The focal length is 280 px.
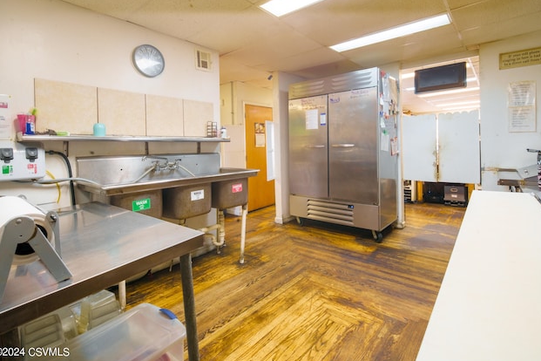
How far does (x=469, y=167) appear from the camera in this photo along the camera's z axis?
5.11 meters

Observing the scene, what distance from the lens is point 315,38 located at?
3.00m

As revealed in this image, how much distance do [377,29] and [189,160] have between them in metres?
2.32

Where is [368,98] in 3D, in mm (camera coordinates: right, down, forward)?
(1167, -964, 3299)

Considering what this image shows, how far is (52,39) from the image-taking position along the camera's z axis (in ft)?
6.74

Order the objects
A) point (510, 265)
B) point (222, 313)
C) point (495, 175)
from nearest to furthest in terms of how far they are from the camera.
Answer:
point (510, 265) < point (222, 313) < point (495, 175)

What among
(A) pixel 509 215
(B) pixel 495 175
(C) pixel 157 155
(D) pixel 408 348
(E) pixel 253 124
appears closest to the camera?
(A) pixel 509 215

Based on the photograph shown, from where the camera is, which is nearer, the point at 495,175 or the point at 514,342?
the point at 514,342

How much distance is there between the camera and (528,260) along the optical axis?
774 millimetres

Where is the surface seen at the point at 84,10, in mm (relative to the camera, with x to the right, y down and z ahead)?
(-1466, -1332, 2205)

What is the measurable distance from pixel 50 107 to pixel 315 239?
300 cm

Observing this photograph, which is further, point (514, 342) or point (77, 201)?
point (77, 201)

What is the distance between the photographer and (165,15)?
93.0 inches

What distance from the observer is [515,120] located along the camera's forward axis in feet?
10.0

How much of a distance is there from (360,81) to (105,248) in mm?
3226

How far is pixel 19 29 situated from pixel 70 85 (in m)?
0.42

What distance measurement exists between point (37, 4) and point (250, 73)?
2.74m

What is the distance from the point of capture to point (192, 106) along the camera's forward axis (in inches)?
118

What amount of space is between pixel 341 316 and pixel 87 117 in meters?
2.46

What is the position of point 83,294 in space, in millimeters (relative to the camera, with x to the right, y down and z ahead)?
(-543, 330, 806)

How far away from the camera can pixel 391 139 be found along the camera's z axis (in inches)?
143

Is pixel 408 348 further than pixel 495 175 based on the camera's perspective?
No

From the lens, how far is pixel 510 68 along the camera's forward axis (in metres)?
3.05
